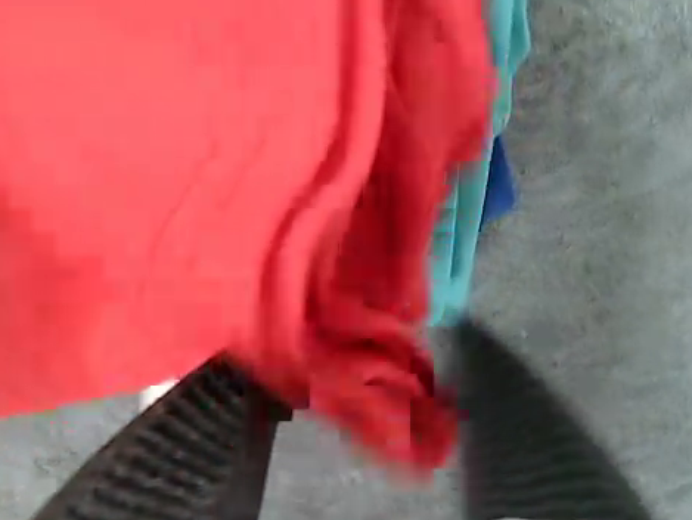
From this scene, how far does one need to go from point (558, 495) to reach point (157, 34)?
0.316 ft

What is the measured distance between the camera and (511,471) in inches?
3.52

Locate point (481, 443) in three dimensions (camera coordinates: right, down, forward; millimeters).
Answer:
(19, 26, 96)

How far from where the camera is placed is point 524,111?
0.260m

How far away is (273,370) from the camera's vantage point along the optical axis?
0.384 feet

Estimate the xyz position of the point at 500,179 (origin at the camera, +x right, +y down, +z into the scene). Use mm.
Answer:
(58, -30, 249)

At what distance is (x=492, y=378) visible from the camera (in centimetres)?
11.3

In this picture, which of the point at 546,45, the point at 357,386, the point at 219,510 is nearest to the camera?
the point at 219,510

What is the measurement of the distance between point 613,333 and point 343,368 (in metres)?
0.187

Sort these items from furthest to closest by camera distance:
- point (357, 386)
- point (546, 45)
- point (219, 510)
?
point (546, 45) → point (357, 386) → point (219, 510)

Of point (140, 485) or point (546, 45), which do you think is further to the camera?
point (546, 45)

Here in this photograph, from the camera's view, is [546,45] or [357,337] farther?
[546,45]

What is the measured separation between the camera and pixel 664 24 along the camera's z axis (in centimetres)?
26.0

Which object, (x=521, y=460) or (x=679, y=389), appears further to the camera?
(x=679, y=389)

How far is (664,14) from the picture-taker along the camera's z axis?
0.852 feet

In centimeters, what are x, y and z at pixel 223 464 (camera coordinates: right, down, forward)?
(-1.7, 2.8, 9.3)

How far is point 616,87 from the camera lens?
0.262 m

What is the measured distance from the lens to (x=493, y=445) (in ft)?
0.313

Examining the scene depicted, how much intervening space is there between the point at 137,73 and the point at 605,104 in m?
0.202

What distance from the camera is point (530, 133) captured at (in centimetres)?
26.1

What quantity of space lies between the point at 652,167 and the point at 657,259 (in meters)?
0.036

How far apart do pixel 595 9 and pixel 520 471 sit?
0.223 meters

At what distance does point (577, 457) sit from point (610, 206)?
19.3cm
